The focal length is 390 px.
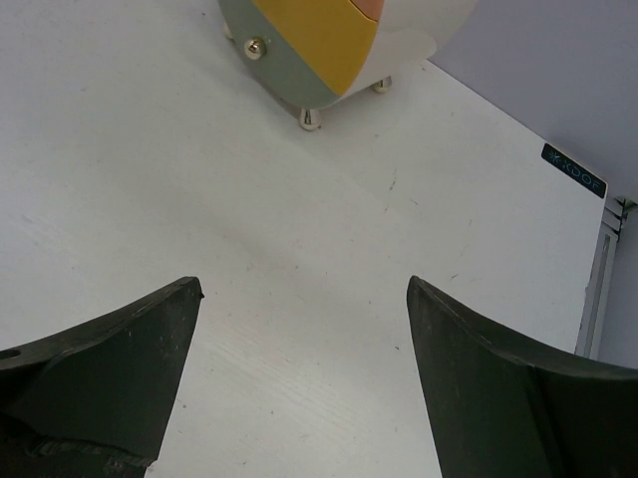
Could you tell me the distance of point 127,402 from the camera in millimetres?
96

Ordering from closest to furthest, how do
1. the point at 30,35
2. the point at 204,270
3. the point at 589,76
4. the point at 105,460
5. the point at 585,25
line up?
the point at 105,460
the point at 204,270
the point at 30,35
the point at 585,25
the point at 589,76

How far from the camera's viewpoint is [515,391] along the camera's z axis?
0.229 ft

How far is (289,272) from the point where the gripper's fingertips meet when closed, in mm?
239

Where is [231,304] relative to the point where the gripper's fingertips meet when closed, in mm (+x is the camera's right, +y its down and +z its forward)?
(-74, 38, 210)

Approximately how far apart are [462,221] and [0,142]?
48.7 cm

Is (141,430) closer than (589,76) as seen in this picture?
Yes

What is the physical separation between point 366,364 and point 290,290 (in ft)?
0.33

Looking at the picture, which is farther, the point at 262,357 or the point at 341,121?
the point at 341,121

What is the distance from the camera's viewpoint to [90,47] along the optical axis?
1.393 ft

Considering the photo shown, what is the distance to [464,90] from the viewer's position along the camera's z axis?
0.56 metres

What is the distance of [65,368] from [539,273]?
1.669 ft

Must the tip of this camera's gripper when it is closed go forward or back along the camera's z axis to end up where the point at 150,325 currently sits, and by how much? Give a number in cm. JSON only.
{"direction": "back", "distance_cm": 4.1}

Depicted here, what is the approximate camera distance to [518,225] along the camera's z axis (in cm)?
49.2

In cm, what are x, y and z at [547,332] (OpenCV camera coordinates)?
(26.1, 10.0, 44.1)

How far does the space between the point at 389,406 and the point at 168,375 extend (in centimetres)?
28.6

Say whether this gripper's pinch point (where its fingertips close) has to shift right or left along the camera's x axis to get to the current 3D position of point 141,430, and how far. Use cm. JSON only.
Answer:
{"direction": "left", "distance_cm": 4.2}

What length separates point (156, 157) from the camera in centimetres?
39.6

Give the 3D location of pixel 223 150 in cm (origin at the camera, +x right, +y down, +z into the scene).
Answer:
(-10.3, -10.1, 41.9)

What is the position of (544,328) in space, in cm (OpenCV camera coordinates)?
(25.8, 9.5, 44.2)

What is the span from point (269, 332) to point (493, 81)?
1.541 feet

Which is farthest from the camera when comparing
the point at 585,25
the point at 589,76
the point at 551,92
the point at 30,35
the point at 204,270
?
the point at 551,92

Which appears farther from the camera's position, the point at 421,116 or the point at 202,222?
the point at 421,116

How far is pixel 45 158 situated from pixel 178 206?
13.0 centimetres

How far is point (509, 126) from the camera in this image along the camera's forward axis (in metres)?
0.56

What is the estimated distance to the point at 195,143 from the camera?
0.41 metres

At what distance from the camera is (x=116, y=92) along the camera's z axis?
41.2 cm
